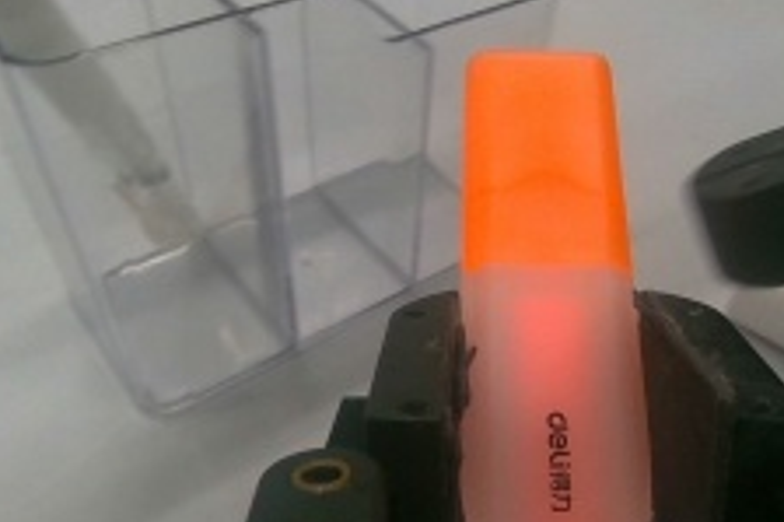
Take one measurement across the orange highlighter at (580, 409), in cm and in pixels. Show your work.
True size: about 2.0 cm
Opposite edges: (467, 409), (642, 409)
Apparent size = 642 - 467 = 175 px
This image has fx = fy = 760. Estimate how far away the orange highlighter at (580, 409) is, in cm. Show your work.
Depth = focal length * true size / apparent size = 760 * 2.0 / 175 = 8.7 cm
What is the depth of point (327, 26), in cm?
14.7
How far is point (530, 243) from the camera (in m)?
0.091
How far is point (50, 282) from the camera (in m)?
0.221
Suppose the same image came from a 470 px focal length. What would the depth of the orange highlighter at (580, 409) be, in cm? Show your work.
Depth = focal length * true size / apparent size = 470 * 2.0 / 175 = 5.4 cm
